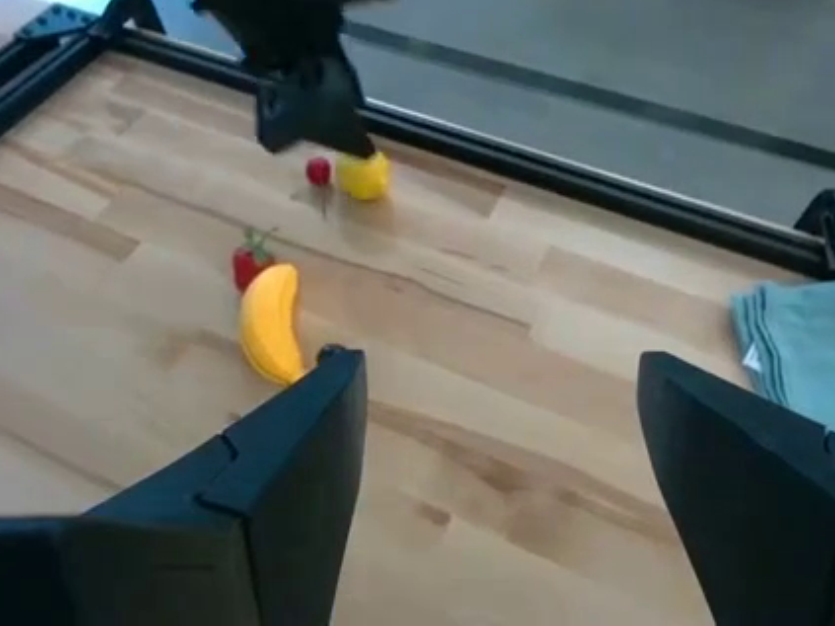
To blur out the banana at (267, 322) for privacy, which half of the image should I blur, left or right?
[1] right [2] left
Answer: [2] left
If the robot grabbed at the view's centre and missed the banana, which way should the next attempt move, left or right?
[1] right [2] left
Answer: [2] left
